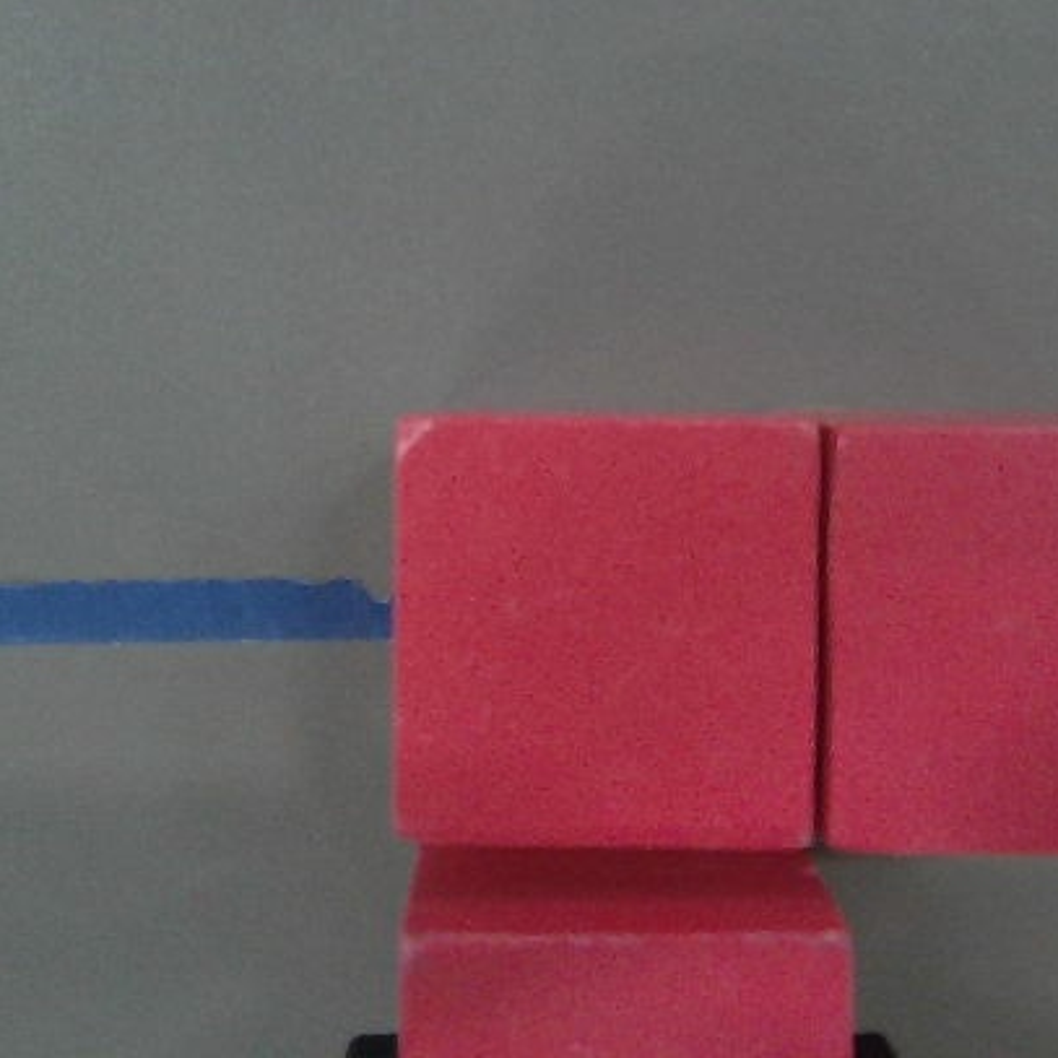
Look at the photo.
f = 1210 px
- Before I pick it up, is the red block @ [604, 575] wider than 4.7 inches?
- no
